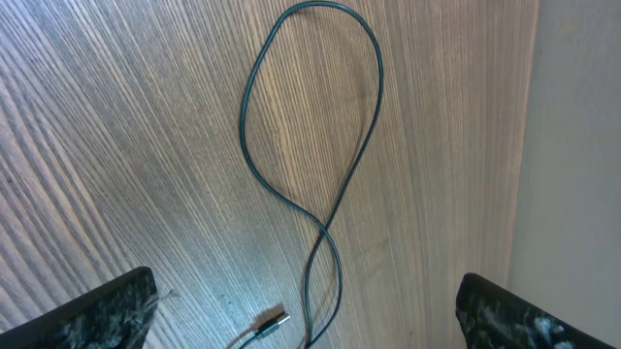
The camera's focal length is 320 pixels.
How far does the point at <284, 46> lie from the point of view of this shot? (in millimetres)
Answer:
Roughly 223 millimetres
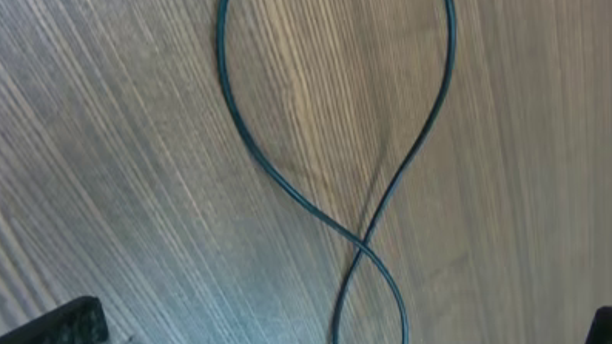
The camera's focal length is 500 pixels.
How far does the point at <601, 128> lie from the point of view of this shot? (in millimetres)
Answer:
Roughly 384 millimetres
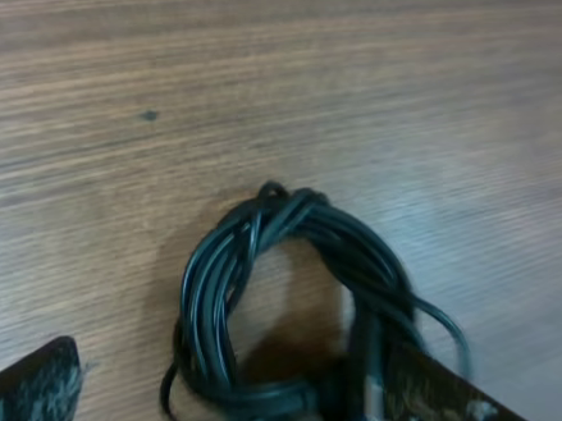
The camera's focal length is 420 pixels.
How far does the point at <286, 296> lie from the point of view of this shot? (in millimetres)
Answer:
Roughly 162 millimetres
